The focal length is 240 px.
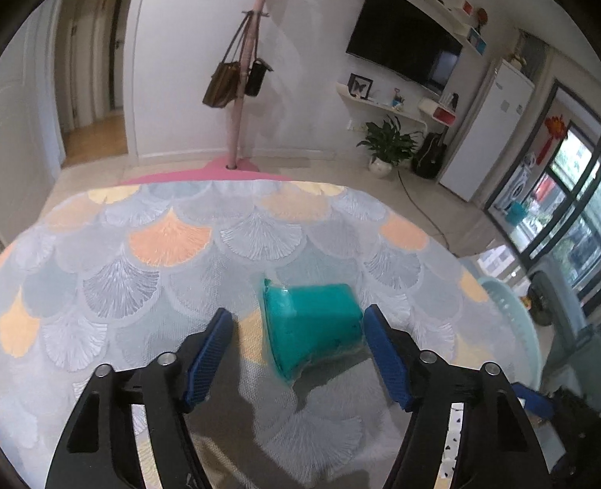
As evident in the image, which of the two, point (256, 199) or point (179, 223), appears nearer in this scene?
point (179, 223)

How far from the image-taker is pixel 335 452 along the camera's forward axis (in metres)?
0.086

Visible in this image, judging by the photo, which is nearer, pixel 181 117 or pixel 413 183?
pixel 181 117

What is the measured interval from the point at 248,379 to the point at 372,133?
1.903 meters

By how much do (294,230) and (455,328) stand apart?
5.84 inches

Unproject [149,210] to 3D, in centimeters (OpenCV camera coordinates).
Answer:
(-11.3, -2.7, 15.2)

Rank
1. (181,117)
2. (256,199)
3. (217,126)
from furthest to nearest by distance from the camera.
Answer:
(217,126), (181,117), (256,199)

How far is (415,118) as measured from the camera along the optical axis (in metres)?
1.720

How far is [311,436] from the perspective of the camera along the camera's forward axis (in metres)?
0.090

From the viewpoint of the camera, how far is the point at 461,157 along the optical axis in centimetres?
196.1

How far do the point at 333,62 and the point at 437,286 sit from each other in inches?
63.95

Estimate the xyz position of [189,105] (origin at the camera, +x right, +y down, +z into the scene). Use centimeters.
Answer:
(-66.3, -84.0, 114.4)

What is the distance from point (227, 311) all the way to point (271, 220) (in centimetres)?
8.2

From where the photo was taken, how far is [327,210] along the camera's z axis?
0.645ft

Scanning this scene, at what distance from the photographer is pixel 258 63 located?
93.0cm

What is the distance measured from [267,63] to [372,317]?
5.052 feet

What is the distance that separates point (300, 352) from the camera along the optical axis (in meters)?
0.098

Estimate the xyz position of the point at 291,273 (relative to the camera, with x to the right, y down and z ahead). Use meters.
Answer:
(-0.006, 0.018, 0.150)

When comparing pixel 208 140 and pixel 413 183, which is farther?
pixel 413 183

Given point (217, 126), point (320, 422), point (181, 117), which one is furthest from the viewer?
point (217, 126)

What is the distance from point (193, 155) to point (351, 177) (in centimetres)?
116.1

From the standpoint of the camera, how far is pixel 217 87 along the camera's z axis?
35.36 inches

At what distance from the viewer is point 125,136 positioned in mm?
1521
